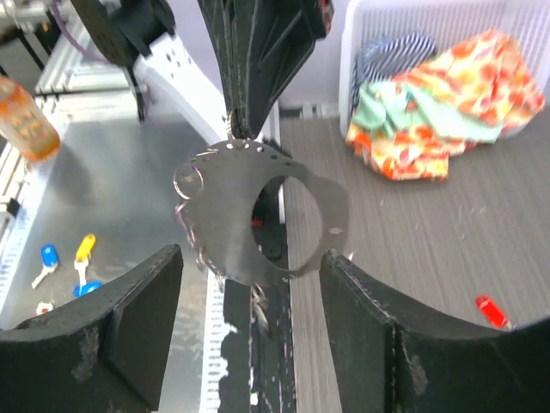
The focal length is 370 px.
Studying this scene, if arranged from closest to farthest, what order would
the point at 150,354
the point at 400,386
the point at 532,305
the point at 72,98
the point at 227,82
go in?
the point at 400,386 → the point at 150,354 → the point at 227,82 → the point at 532,305 → the point at 72,98

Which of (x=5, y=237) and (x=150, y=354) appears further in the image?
(x=5, y=237)

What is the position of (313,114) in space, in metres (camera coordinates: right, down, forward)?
(0.080, -0.194, 0.798)

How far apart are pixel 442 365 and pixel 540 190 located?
0.75 metres

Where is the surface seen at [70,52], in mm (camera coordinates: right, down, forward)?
(-535, -402, 947)

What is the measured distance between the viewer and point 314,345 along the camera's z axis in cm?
52.9

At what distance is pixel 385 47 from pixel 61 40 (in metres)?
0.85

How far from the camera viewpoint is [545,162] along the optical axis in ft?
2.27

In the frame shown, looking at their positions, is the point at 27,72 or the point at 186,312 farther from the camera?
the point at 27,72

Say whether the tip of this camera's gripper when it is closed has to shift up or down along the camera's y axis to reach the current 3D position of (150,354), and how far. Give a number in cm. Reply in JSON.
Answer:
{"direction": "down", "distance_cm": 2.3}

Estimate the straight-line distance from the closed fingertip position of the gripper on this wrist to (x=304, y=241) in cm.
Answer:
47.9

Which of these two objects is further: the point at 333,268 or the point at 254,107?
the point at 254,107

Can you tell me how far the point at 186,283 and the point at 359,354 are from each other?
524 millimetres

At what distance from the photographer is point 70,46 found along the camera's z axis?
96.8 cm

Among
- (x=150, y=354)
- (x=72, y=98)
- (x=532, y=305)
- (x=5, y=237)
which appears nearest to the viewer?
(x=150, y=354)

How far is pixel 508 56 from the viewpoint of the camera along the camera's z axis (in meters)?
0.63

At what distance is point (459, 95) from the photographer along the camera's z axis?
2.196ft

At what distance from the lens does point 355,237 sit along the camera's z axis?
62.1 cm

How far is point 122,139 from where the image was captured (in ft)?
2.51

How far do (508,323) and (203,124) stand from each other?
1.668 ft

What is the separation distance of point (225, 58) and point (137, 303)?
0.495 ft

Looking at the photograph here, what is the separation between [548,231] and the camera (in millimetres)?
616

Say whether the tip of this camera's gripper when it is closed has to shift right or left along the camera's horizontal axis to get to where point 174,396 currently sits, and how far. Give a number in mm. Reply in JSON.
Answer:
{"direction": "left", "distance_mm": 127}

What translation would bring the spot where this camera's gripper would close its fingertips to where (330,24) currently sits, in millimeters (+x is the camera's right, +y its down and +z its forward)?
(45, -133, 85)

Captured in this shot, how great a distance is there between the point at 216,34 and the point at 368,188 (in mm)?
519

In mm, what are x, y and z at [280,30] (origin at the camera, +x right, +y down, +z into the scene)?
(3, -100, 214)

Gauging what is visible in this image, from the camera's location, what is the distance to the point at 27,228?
652mm
